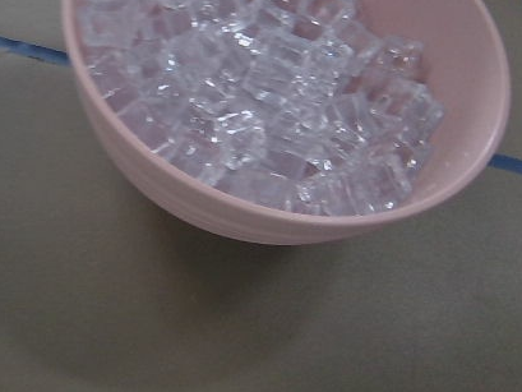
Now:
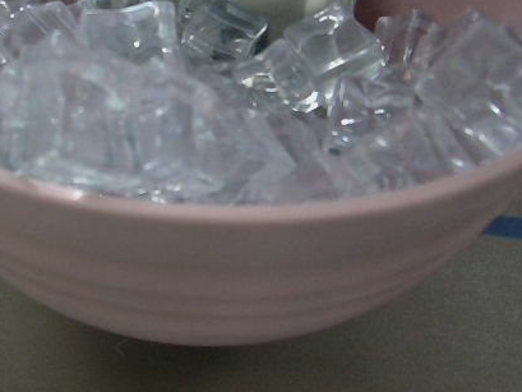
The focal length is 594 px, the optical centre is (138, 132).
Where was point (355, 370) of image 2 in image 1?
hidden
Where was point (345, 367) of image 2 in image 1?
hidden
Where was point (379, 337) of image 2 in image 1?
hidden
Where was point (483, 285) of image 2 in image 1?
hidden
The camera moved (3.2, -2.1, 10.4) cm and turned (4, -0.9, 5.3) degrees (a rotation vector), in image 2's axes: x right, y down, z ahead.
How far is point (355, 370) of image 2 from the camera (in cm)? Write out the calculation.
In image 1: hidden, so can't triangulate
Depth by eye ≈ 20.8 cm
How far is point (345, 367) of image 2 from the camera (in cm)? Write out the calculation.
In image 1: hidden, so can't triangulate
Depth by eye ≈ 20.9 cm
